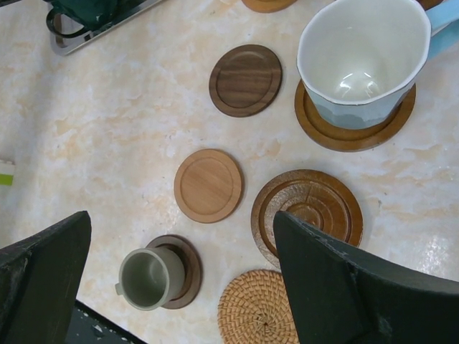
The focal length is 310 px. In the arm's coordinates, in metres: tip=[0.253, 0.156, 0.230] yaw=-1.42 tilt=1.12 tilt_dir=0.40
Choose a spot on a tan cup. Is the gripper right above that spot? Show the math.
Tan cup: pixel (150, 274)
Where the gripper would land: (274, 226)
Offset right in the image ≈ -0.152 m
Offset up in the image ≈ -0.058 m
Image right, in the arm's axes = (cos(yaw), sin(yaw)) = (cos(-1.42), sin(-1.42)) = (0.150, -0.989)
Image up, in the arm's axes = (-sin(yaw), cos(yaw)) = (0.989, 0.150)
Move = offset right * image right + offset up * image up = -0.152 * (0.150, -0.989) + (-0.058) * (0.989, 0.150) = (-0.080, 0.142) m
New position = tip + move = (0.253, 0.156) + (-0.080, 0.142) = (0.173, 0.298) m
Length of the move = sqrt((-0.080)^2 + 0.142^2) = 0.163 m
Lined up (within 0.02 m)? 0.163 >= 0.02, so no
